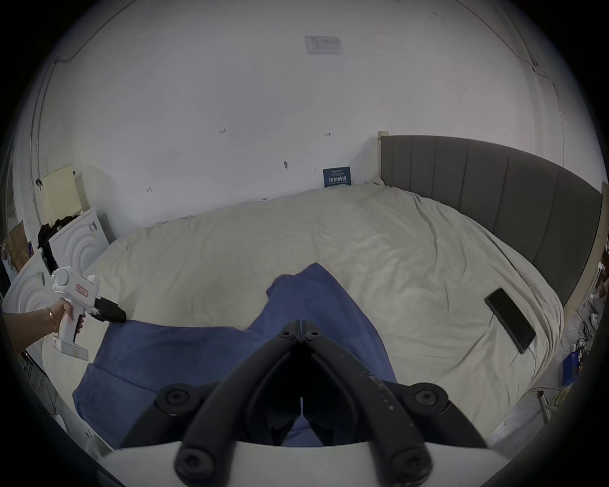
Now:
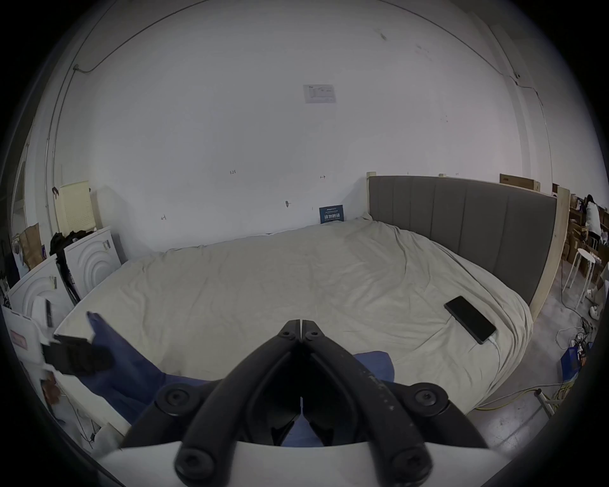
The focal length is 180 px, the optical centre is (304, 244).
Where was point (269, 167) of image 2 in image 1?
[265, 123]
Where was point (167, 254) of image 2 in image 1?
[153, 229]
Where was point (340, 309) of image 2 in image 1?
[358, 302]
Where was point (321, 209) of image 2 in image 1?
[325, 171]
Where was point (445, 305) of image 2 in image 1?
[486, 300]
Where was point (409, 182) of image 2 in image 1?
[434, 142]
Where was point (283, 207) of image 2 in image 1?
[281, 169]
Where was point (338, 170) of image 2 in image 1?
[345, 128]
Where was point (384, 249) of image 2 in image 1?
[405, 219]
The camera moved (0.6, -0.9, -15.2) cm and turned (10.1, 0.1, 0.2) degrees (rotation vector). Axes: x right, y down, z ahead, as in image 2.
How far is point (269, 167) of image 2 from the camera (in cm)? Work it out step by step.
Match in image 1: (265, 123)
Lens distortion: too large to triangulate
Depth by eye ≈ 112.7 cm
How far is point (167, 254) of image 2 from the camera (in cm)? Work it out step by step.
Match in image 1: (153, 229)
Lens distortion: too large to triangulate
Depth by eye ≈ 101.4 cm
